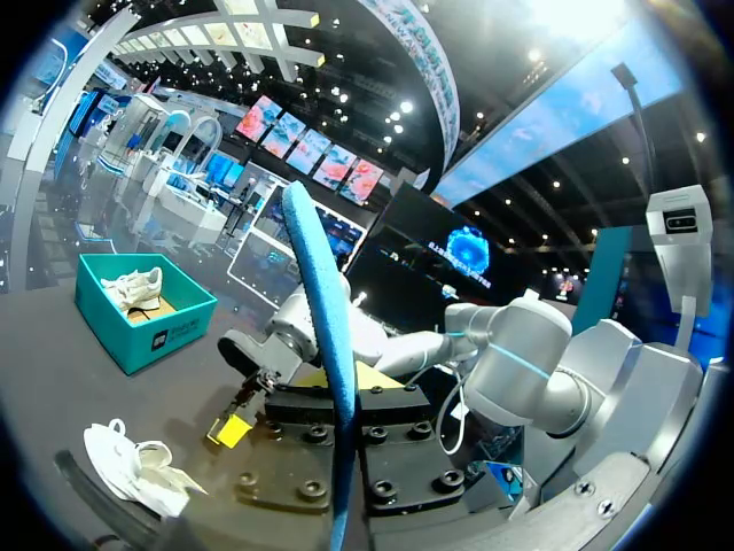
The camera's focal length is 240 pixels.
Prompt: Which one is farther, camera-wise: point 380,310 or point 179,282?
1: point 380,310
2: point 179,282
Response: 1

Prompt: Give me the depth of point 307,268.
1: 7 cm
2: 14 cm
Response: 1

Prompt: What's the distance to point 204,379 from the camera position?
1: 50 cm
2: 82 cm
3: 19 cm
4: 31 cm
Response: 1

